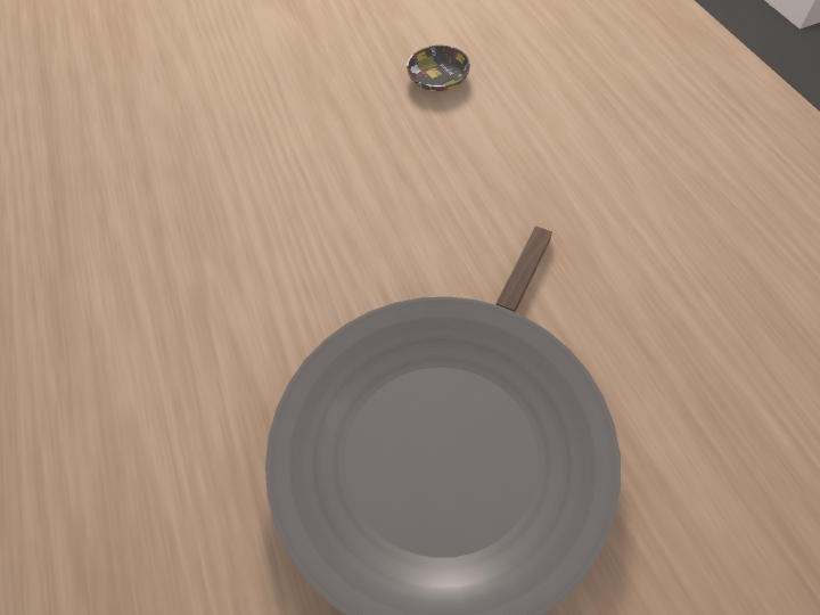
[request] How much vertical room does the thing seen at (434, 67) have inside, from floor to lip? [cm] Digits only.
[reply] 1.2
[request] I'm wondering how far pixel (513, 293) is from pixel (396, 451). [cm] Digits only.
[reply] 15.2
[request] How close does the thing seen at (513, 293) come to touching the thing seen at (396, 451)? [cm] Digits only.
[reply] 1.6
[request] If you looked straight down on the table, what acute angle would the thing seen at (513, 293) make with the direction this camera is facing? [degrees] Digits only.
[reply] 32
